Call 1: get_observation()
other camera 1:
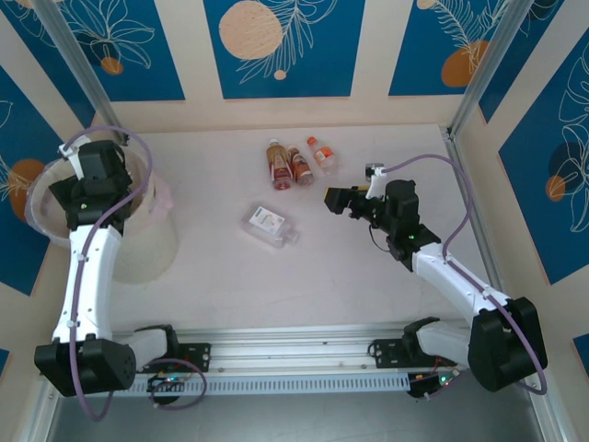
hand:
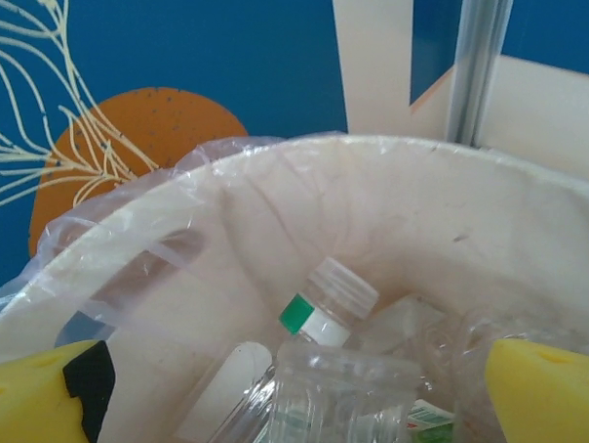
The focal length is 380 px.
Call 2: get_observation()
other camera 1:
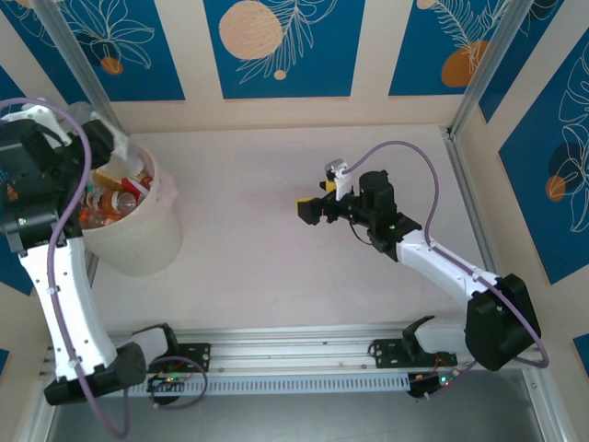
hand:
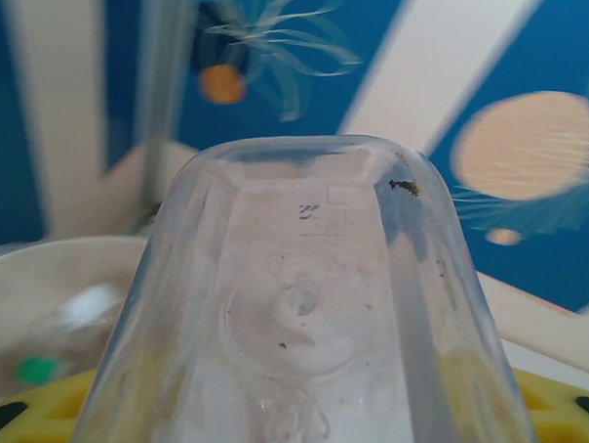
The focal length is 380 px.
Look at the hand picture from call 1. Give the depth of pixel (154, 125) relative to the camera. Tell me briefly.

22.4 cm.

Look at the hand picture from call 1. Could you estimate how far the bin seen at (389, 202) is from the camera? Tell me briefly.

Roughly 19.7 cm from the viewpoint.

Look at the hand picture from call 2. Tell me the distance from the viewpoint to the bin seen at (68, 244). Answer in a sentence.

It's 27.6 cm away.

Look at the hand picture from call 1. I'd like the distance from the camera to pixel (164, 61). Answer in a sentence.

It's roughly 21.0 cm from the lens.

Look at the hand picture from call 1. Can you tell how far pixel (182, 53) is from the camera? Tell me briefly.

Close to 21.6 cm.

